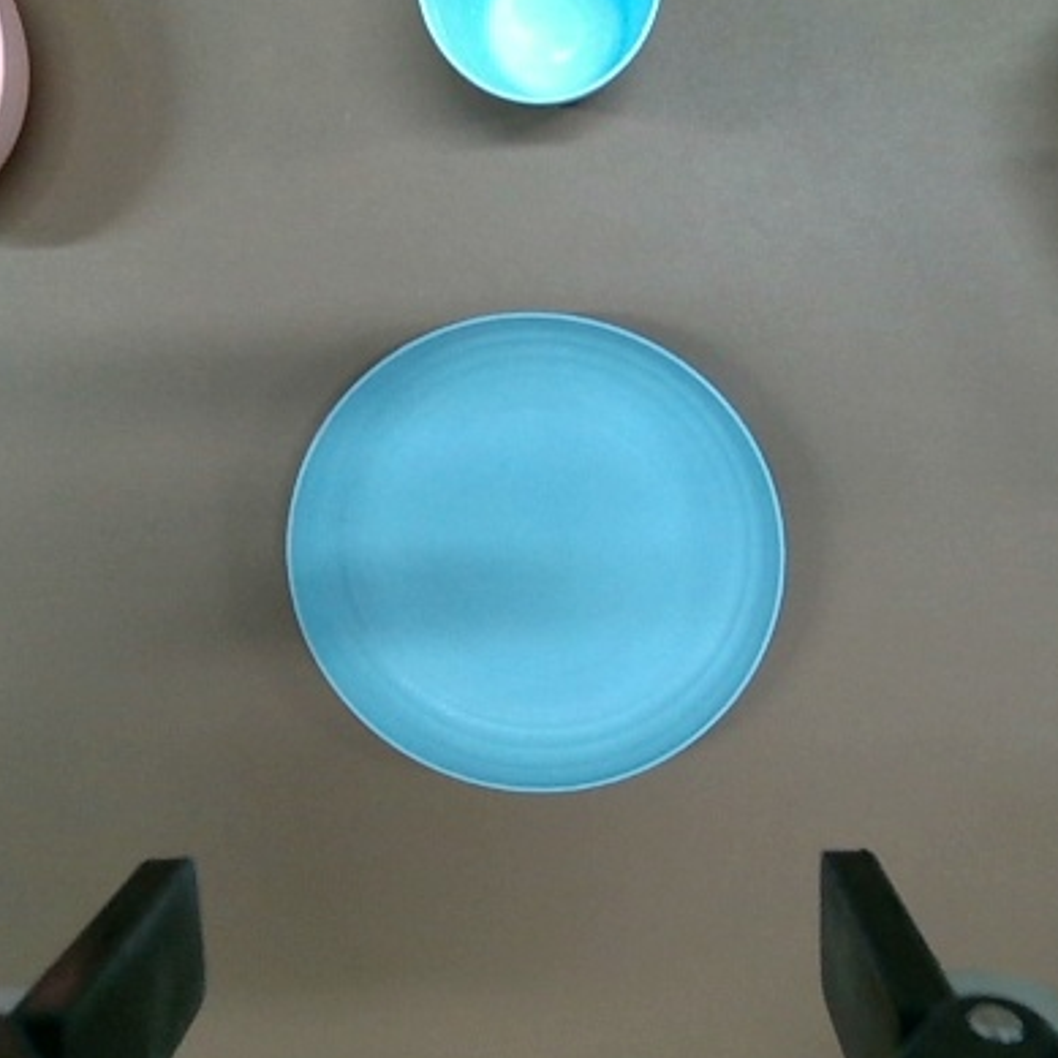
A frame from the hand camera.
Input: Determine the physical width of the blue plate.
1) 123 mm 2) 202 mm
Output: 2
